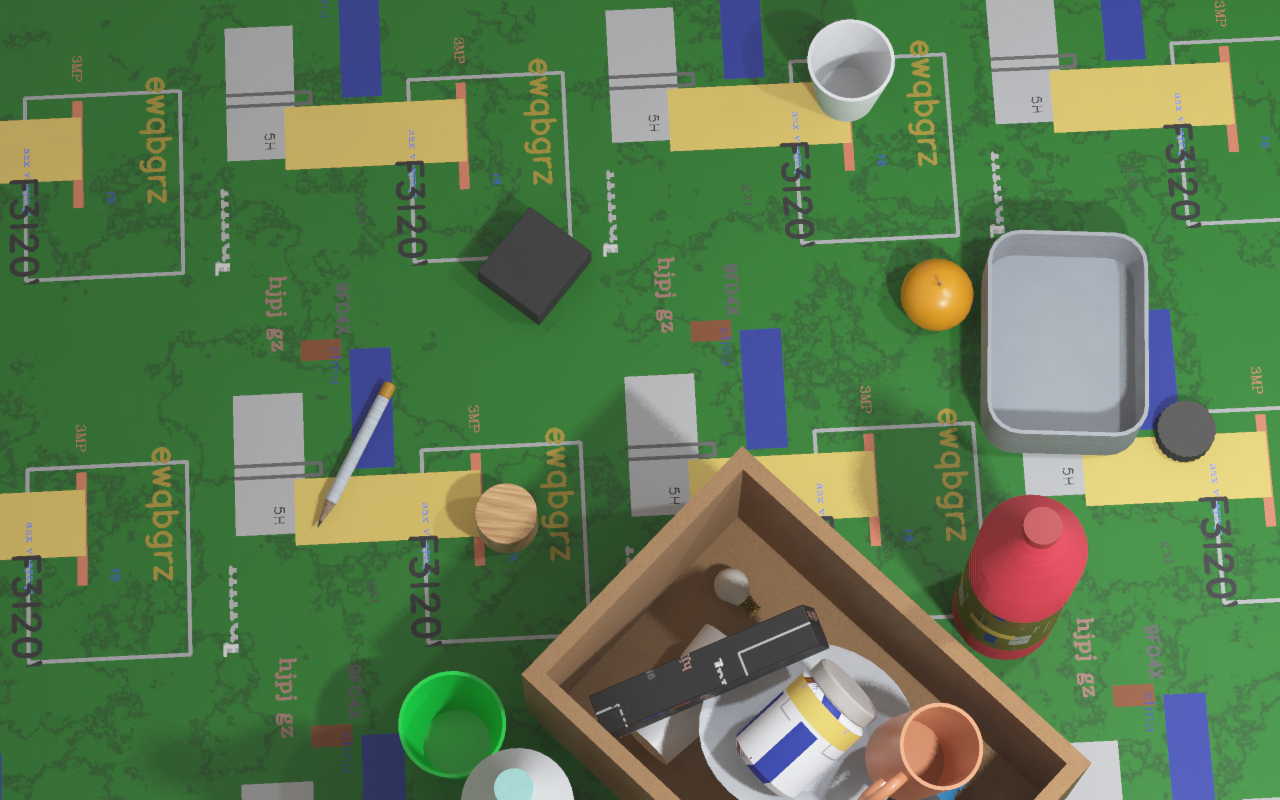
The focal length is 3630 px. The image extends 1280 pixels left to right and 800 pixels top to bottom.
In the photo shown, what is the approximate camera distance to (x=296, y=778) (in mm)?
3061

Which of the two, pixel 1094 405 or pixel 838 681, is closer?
pixel 838 681

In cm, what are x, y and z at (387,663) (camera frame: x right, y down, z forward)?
(-21.5, 22.4, 308.7)

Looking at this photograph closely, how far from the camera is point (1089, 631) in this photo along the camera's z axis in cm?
309.4

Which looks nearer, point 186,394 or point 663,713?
point 663,713

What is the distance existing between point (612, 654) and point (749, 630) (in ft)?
0.625

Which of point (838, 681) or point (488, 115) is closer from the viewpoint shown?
point (838, 681)

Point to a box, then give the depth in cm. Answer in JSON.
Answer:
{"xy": [710, 671], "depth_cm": 293.8}

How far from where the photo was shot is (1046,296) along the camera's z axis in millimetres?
3169

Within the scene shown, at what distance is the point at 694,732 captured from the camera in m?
3.022

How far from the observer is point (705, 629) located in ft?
9.976

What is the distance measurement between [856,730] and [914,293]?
426 mm

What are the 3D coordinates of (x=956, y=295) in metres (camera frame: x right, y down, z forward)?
(0.272, -0.090, 3.116)

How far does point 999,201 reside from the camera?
125.81 inches

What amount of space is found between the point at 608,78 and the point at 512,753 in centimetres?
69.5

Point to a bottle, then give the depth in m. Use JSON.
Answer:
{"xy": [1019, 576], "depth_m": 2.844}

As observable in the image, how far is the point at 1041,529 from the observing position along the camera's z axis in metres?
2.798

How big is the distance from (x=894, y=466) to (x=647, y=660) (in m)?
0.273

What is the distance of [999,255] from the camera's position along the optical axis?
3.166 metres
